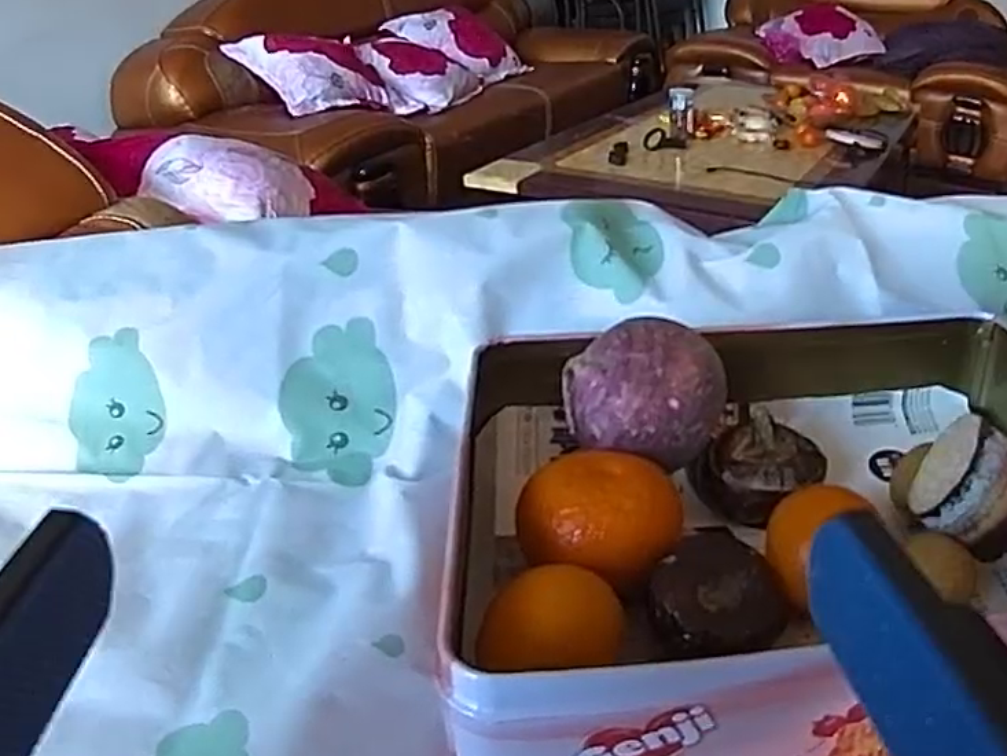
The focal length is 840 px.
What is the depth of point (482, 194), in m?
1.792
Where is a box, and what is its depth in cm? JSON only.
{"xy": [675, 730], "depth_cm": 15.3}
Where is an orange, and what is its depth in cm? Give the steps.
Position in the image: (606, 513)
Opposite edges: (520, 492), (681, 537)
Apparent size = sqrt((681 - 520)**2 + (537 - 492)**2) = 167 px
Actual size ~ 4.6 cm
Depth = focal length * actual size / apparent size = 840 * 4.6 / 167 = 23.1 cm
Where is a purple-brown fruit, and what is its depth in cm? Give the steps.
Position in the image: (645, 389)
Opposite edges: (564, 367), (722, 409)
Apparent size = sqrt((722 - 564)**2 + (409 - 367)**2) = 163 px
Actual size ~ 5.1 cm
Depth = focal length * actual size / apparent size = 840 * 5.1 / 163 = 26.3 cm
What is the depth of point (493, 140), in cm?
262.7
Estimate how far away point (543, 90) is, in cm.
298.5
